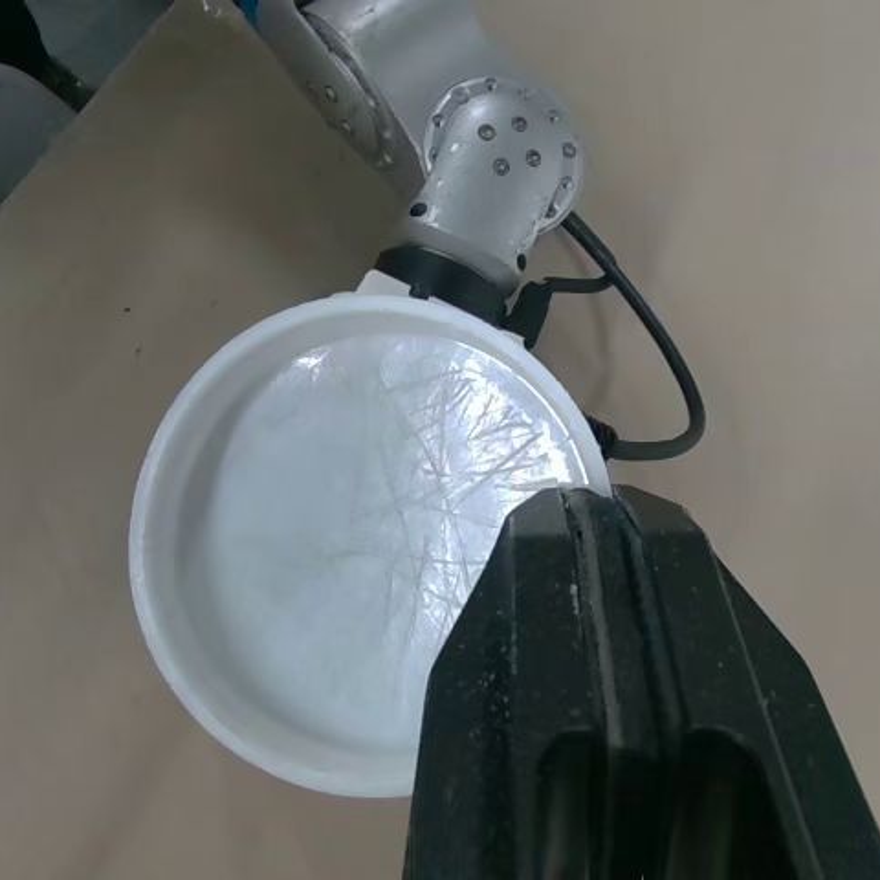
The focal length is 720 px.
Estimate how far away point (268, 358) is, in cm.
10.0
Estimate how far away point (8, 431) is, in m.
0.217
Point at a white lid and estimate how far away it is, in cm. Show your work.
Location: (336, 472)
Edge pixels: (205, 727), (476, 319)
Size in the image = √((476 - 205)² + (727 - 319)²) = 490 px
Physical size ≈ 6.5 cm
Distance = focal length × physical size / size in the image = 720 × 6.5 / 490 = 9.6 cm
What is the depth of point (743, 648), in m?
0.062
